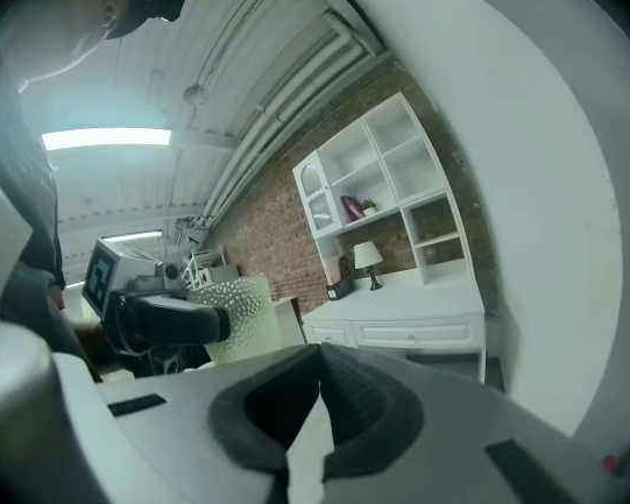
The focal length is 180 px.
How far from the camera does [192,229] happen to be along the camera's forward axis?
3.61m

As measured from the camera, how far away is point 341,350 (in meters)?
0.09

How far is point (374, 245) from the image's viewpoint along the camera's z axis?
49.79 inches

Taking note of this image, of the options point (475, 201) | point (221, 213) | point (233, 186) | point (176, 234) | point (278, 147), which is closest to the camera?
point (475, 201)

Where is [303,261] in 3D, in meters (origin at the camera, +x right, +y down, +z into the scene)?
(-0.133, 0.106, 1.995)

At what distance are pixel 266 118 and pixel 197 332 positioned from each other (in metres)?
1.92

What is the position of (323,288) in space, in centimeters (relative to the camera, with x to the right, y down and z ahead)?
(8.6, 38.7, 185.3)

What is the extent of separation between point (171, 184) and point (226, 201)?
3.195 feet

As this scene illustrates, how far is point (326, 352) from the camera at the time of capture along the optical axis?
0.308 ft

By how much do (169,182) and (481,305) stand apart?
3653mm

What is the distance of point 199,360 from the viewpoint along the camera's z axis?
6.28 inches

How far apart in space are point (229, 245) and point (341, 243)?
2.54 meters

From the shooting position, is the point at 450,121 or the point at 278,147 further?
the point at 278,147

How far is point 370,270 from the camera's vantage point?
4.169 feet

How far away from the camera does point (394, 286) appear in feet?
3.68

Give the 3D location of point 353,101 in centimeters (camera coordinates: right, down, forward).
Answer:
(33.1, -134.9, 128.8)

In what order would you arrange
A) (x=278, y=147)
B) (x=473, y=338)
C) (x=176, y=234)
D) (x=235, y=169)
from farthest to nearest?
(x=176, y=234) > (x=235, y=169) > (x=278, y=147) > (x=473, y=338)

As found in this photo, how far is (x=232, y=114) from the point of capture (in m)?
1.62

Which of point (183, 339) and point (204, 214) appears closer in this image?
point (183, 339)

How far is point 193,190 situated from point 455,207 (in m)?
3.66

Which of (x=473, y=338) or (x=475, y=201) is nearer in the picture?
(x=473, y=338)

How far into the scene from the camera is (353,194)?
1380 mm

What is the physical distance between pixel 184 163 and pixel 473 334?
10.845 feet
